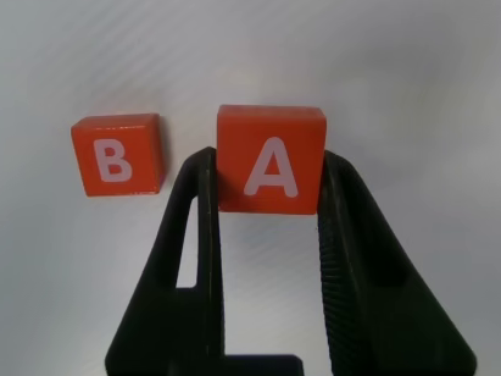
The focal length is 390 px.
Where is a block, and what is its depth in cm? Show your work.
Pixel: (268, 136)
Endpoints: (217, 158), (322, 160)
Span in pixels = √((322 - 217)² + (160 - 158)²) = 105 px
Actual span ≈ 2.9 cm
Depth = focal length × actual span / span in pixels = 390 × 2.9 / 105 = 10.8 cm
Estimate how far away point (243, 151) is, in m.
0.108
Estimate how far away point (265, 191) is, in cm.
11.3
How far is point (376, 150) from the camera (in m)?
0.160
